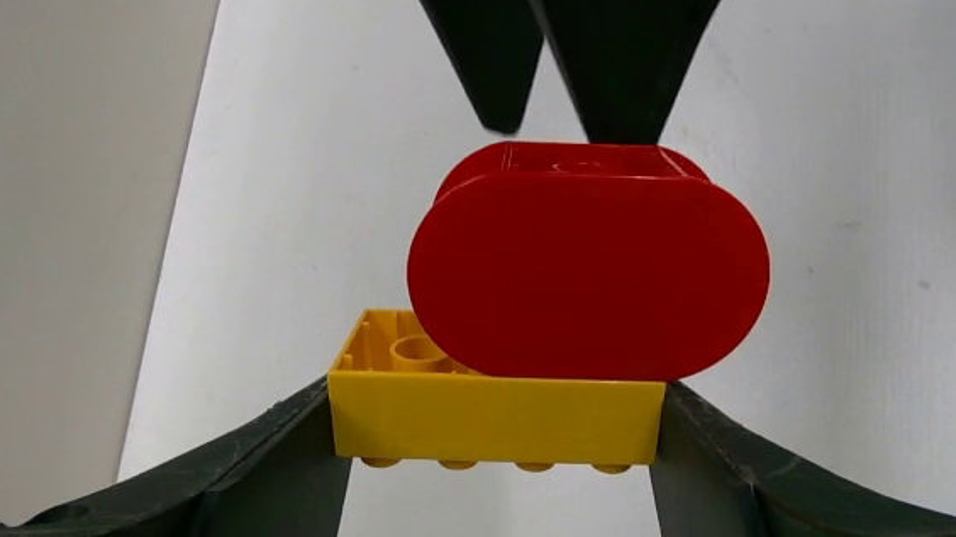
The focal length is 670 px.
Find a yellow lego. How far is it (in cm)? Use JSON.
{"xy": [404, 400], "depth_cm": 12.6}
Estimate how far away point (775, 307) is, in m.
0.40
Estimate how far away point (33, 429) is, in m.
0.47
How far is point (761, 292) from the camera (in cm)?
11.9
